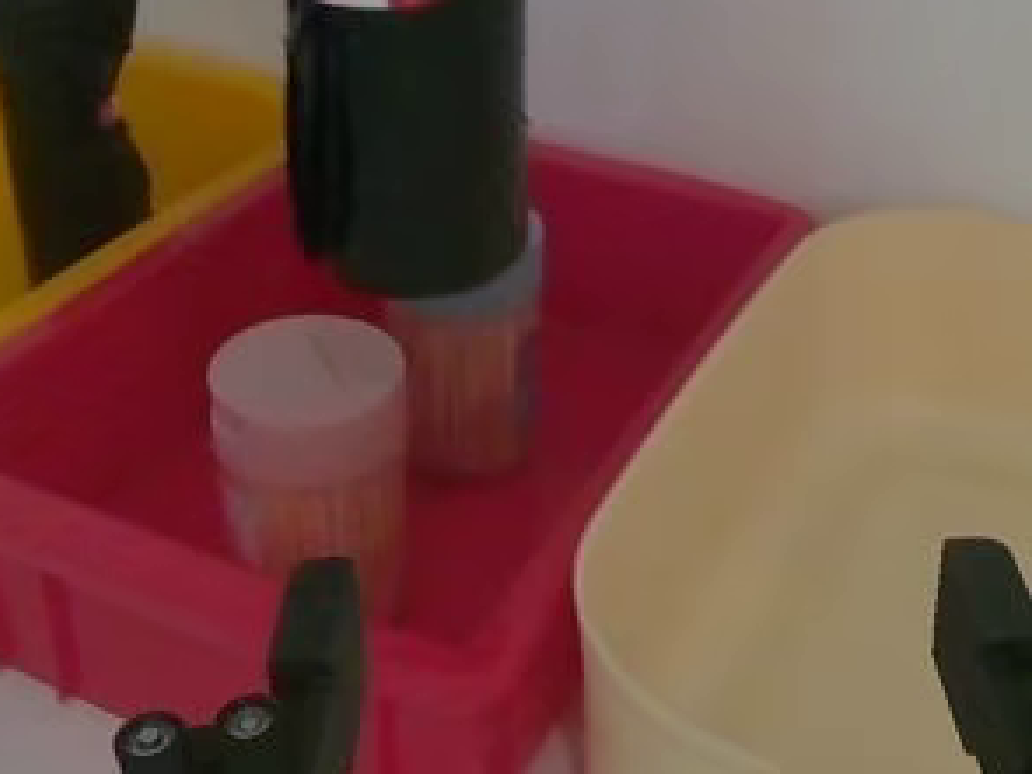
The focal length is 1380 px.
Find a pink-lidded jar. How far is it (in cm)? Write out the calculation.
Location: (309, 387)
Edge pixels: (218, 462), (404, 462)
Size in pixels = 404 − 218 = 186 px
Real size ≈ 4.6 cm
Depth = focal length × real size / size in pixels = 1380 × 4.6 / 186 = 34.1 cm
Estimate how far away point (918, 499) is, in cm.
43.6
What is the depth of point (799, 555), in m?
0.414
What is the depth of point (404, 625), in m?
0.391
